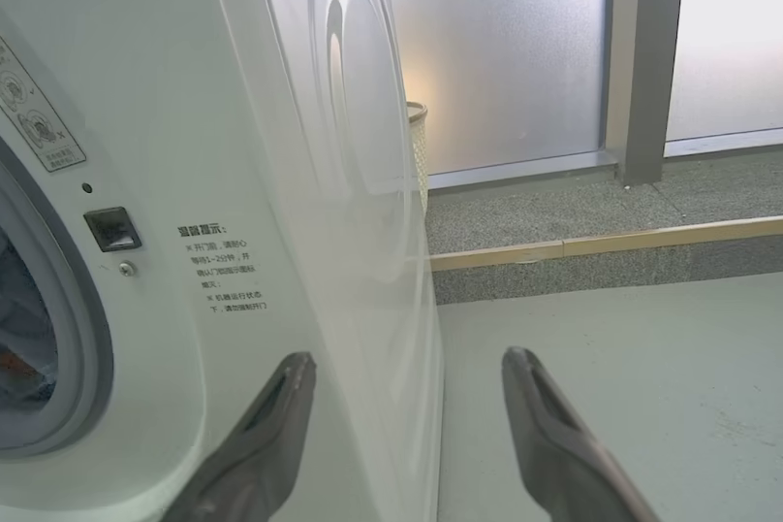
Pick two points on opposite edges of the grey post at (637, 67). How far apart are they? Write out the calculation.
Real size ~ 13.2 cm
Opposite edges: (606, 67), (672, 69)
Size in pixels = sqrt((672 - 606)**2 + (69 - 67)**2) = 66 px
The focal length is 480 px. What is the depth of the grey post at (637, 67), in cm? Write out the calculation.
Distance = focal length * real size / size in pixels = 480 * 13.2 / 66 = 96.0 cm
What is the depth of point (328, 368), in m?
0.251
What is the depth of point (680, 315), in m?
0.851
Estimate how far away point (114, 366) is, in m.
0.294
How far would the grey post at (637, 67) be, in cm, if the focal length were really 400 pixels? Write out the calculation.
Distance = focal length * real size / size in pixels = 400 * 13.2 / 66 = 80.0 cm
